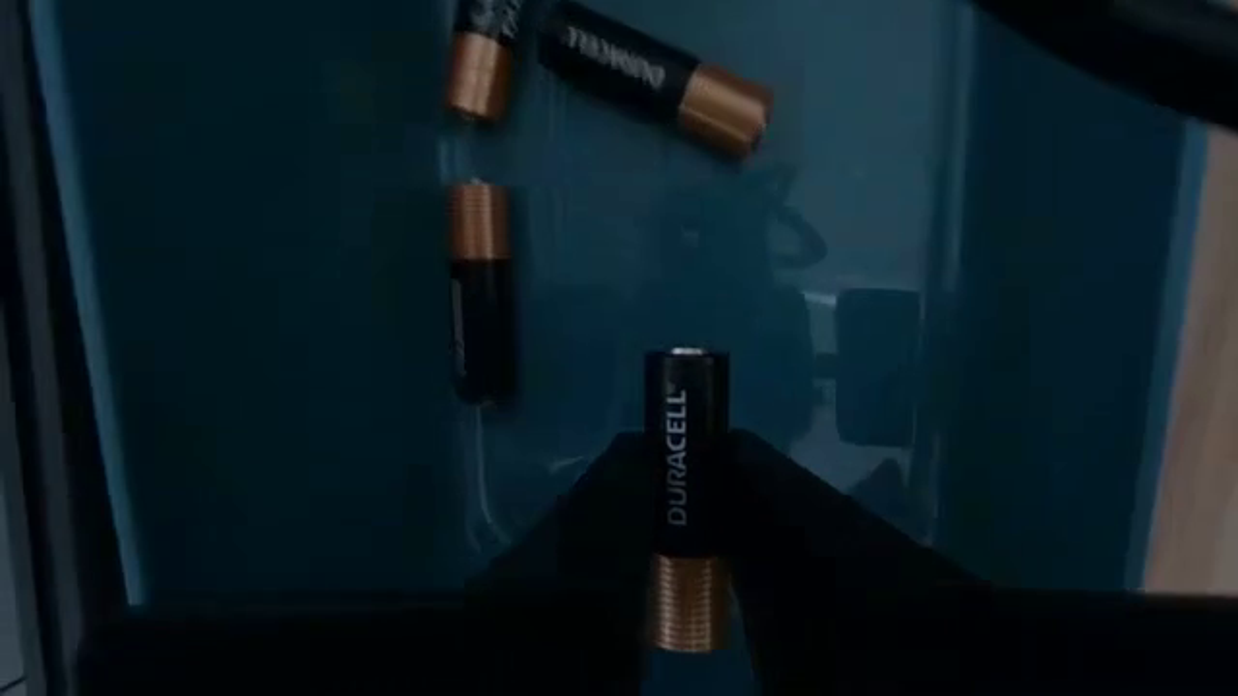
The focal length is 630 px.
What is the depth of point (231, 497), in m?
0.094
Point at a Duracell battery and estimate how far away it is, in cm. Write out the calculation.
Pixel: (600, 55)
Edges: (639, 110), (668, 45)
Size in pixels = √((668 − 639)² + (110 − 45)²) = 71 px
Real size ≈ 1.3 cm
Depth = focal length × real size ÷ size in pixels = 630 × 1.3 ÷ 71 = 11.5 cm
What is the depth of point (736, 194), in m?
0.135
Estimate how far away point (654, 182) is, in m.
0.137
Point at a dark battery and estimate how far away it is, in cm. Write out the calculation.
Pixel: (484, 292)
Edges: (480, 184), (484, 400)
Size in pixels = √((484 − 480)² + (400 − 184)²) = 216 px
Real size ≈ 4.7 cm
Depth = focal length × real size ÷ size in pixels = 630 × 4.7 ÷ 216 = 13.7 cm
